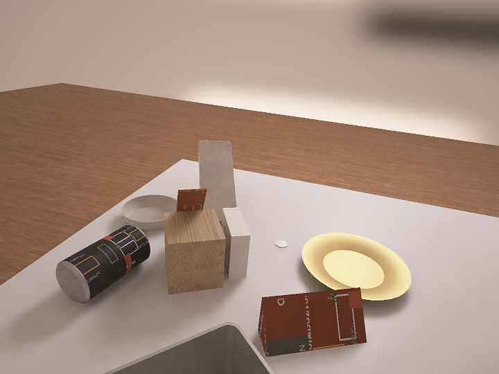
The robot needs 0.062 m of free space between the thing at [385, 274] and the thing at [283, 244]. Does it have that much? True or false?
False

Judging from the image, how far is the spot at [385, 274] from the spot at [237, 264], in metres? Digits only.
0.257

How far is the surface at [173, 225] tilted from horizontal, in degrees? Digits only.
0

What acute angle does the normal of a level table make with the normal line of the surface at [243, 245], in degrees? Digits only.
90

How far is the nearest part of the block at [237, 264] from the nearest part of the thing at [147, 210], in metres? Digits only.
0.111

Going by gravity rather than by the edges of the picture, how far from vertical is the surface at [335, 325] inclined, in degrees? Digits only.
36

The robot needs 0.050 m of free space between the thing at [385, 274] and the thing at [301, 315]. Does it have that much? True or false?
False

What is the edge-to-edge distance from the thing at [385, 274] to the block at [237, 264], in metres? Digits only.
0.099

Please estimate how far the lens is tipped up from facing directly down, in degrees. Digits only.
65

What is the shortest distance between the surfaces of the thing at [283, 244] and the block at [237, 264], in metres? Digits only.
0.075

